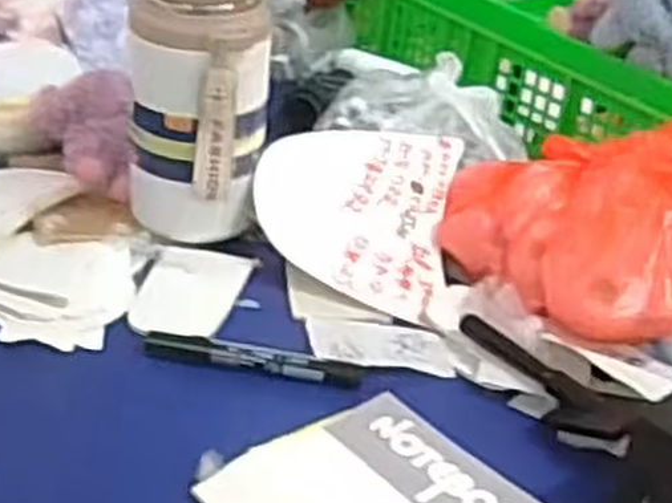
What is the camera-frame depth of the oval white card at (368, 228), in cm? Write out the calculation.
Edges: (254, 176), (455, 176)
True size parallel to the image plane ~ 14.4 cm
Size in the image = 455 - 254 = 201 px
Focal length ~ 1050 px
Depth = focal length * true size / size in the image = 1050 * 14.4 / 201 = 75.2 cm
